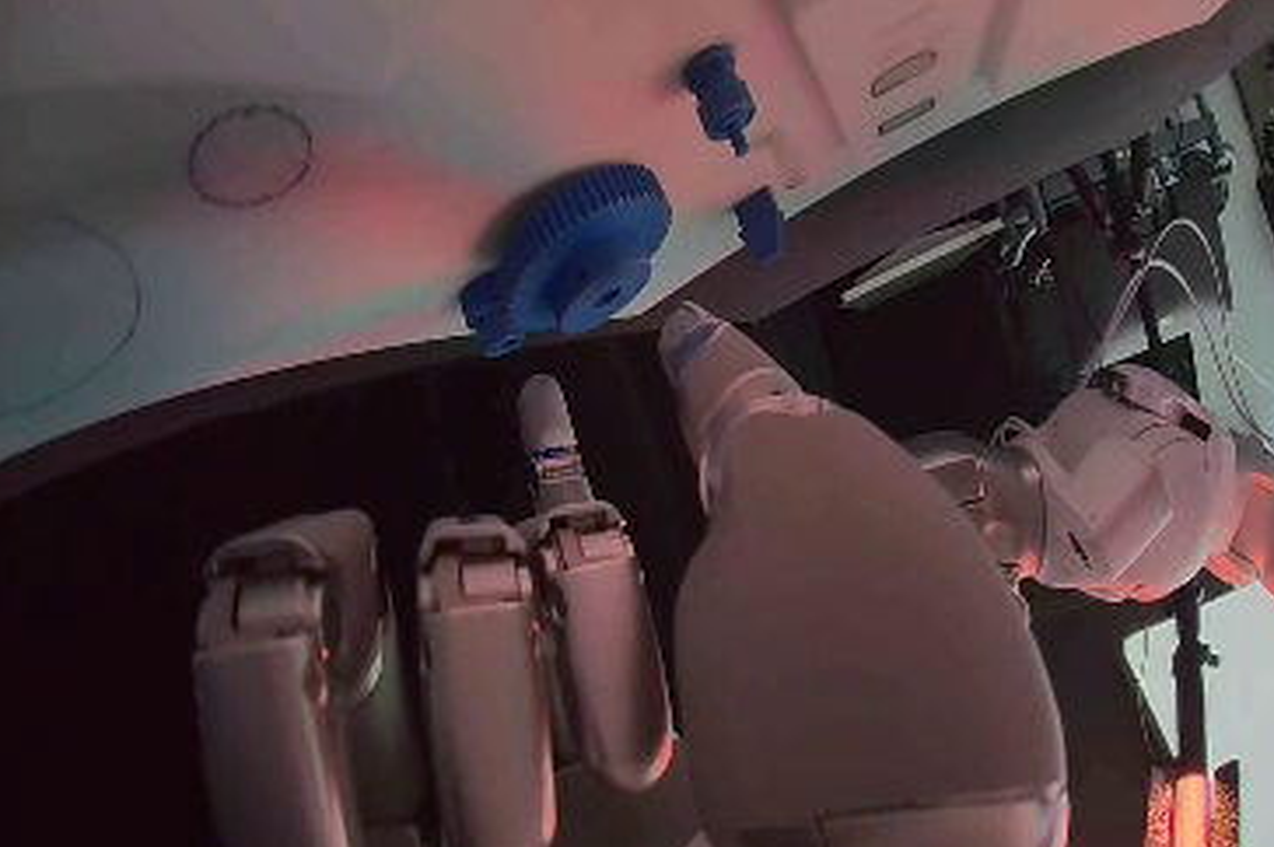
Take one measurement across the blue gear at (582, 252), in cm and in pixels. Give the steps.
Actual span ≈ 7.7 cm
Opposite edges: (484, 351), (657, 178)
Span in pixels = sqrt((657 - 484)^2 + (351 - 178)^2) = 245 px
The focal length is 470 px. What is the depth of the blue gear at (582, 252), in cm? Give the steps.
Depth = focal length * actual span / span in pixels = 470 * 7.7 / 245 = 14.8 cm
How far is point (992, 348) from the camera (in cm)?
200.8
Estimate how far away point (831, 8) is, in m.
0.08
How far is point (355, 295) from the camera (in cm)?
11.6
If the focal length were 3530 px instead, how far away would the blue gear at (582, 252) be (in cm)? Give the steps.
Depth = focal length * actual span / span in pixels = 3530 * 7.7 / 245 = 110.9 cm
